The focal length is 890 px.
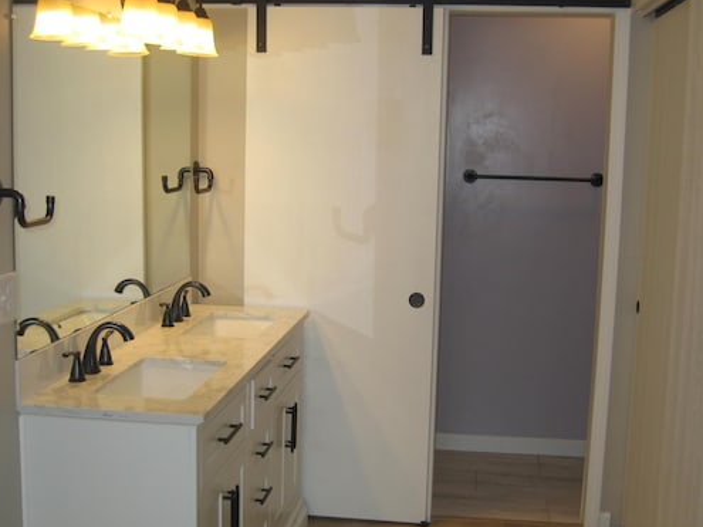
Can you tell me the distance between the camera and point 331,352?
3607 millimetres

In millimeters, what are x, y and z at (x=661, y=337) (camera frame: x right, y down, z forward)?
(1066, 254, 3058)

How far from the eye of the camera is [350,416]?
363cm

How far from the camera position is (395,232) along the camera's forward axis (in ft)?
11.5

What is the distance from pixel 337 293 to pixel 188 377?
0.98m

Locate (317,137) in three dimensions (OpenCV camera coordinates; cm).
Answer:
(-13, -50, 352)

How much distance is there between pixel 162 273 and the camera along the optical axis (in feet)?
10.8

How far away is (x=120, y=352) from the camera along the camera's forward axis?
9.12 ft

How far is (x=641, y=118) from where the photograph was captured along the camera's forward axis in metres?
3.40

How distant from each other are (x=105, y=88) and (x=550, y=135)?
2366mm

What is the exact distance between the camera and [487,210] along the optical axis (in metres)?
4.47

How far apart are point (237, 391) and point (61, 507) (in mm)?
561

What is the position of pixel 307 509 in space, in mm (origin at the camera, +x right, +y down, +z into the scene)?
(-181, 1011, 3678)

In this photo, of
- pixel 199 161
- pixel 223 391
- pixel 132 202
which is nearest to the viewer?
pixel 223 391

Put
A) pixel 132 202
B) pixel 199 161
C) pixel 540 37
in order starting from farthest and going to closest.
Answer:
1. pixel 540 37
2. pixel 199 161
3. pixel 132 202

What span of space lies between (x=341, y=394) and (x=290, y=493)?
1.47 feet

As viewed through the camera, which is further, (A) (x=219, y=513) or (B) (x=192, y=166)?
(B) (x=192, y=166)

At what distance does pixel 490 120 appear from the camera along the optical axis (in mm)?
4397

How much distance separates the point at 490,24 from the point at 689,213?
79.2 inches

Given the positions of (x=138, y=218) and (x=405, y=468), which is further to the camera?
(x=405, y=468)

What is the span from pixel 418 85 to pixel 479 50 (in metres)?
1.06

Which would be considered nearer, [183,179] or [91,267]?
[91,267]

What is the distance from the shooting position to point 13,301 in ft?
7.25
